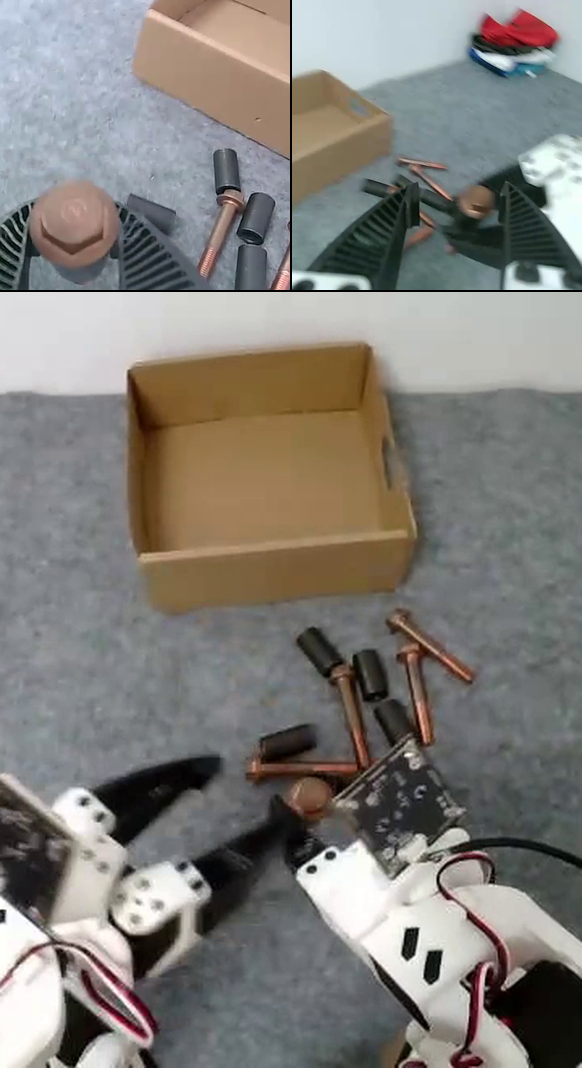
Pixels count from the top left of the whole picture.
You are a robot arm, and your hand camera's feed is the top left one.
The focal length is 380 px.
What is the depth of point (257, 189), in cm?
29.5
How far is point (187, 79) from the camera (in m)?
0.318
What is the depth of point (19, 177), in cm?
28.1
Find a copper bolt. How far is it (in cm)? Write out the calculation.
Pixel: (73, 219)
Opposite edges: (41, 195), (107, 253)
Size in pixels = √((107 − 41)² + (253 − 195)²) = 88 px
Physical size ≈ 2.5 cm
Distance = focal length × physical size ÷ size in pixels = 380 × 2.5 ÷ 88 = 10.8 cm
